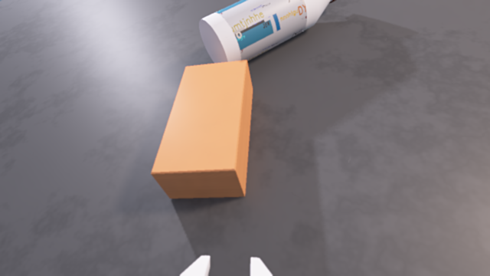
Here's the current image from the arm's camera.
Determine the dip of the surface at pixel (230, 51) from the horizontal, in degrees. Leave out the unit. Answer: 82
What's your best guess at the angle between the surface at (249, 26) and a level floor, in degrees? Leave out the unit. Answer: 54
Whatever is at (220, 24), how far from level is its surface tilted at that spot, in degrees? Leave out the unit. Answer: 26
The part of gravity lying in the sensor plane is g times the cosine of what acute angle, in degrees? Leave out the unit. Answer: 49
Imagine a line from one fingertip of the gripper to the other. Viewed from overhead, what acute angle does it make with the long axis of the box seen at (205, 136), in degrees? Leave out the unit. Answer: 88
